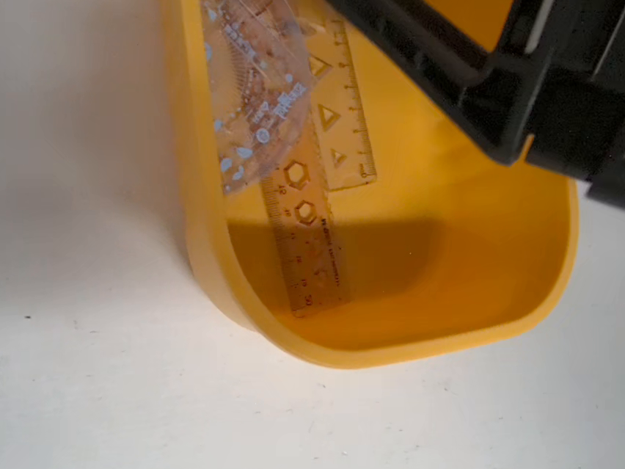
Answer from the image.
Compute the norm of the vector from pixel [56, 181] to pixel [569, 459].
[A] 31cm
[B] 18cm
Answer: A
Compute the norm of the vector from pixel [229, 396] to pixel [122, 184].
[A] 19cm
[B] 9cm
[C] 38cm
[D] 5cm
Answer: B
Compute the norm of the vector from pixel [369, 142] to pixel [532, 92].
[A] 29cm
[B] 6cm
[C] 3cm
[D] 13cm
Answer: D
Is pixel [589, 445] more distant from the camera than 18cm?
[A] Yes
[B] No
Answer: A
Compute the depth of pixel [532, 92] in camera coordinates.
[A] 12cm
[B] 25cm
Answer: A
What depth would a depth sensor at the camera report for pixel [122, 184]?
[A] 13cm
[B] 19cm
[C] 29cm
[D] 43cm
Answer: B
